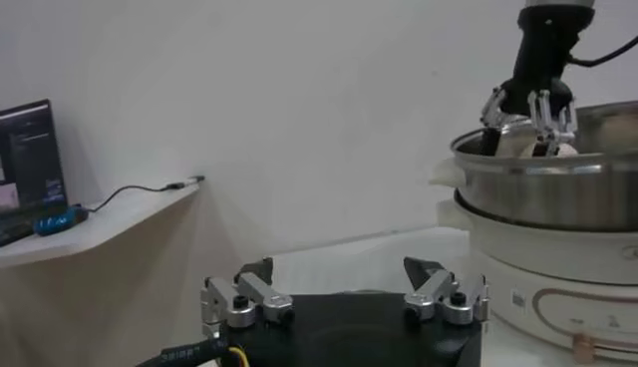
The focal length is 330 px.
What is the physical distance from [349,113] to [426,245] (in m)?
0.320

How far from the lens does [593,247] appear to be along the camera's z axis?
11.65 inches

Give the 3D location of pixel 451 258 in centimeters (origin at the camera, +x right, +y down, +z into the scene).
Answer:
(24.1, 12.7, 59.8)

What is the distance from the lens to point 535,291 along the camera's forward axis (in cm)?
34.4

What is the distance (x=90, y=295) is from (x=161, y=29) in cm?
72.7

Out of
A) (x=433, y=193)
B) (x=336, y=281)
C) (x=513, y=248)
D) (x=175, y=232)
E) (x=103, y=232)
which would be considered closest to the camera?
(x=513, y=248)

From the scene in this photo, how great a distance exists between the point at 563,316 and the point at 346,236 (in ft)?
1.589

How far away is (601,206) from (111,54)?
2.957ft

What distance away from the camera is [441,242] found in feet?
2.190

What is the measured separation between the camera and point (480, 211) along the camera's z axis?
1.261 ft

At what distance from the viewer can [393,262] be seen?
0.628m

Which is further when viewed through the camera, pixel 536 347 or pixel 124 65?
pixel 124 65

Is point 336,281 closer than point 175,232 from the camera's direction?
Yes

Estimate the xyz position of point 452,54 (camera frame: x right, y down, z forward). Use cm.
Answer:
(26.7, -27.0, 65.7)

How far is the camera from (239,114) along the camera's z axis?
0.734 m

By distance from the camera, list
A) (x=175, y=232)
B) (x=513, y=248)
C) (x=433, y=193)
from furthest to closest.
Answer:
(x=175, y=232)
(x=433, y=193)
(x=513, y=248)

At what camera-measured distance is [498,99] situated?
0.425m

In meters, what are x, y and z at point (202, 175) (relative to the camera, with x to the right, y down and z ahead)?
(-0.275, -0.033, 0.778)

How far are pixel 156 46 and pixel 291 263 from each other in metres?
0.561

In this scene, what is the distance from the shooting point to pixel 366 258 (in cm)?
67.1

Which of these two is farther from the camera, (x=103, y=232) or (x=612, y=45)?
(x=612, y=45)

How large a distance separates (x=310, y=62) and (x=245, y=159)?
25.7cm

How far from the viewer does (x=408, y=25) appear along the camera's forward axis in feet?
2.141
